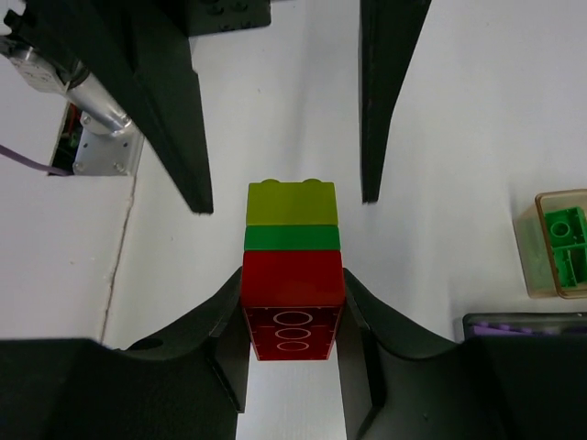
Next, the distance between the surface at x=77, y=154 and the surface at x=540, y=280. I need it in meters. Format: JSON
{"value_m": 0.519}

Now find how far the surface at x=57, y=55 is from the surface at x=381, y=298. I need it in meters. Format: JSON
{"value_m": 0.380}

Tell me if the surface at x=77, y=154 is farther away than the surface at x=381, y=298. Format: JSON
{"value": true}

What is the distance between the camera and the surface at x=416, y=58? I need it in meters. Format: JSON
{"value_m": 0.398}

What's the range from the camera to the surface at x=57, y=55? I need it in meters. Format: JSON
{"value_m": 0.335}

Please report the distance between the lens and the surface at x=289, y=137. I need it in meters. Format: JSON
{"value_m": 0.406}

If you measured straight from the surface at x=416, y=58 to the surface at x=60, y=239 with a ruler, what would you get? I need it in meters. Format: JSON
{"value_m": 0.468}

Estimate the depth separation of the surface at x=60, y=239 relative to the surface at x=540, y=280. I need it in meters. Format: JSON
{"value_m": 0.150}

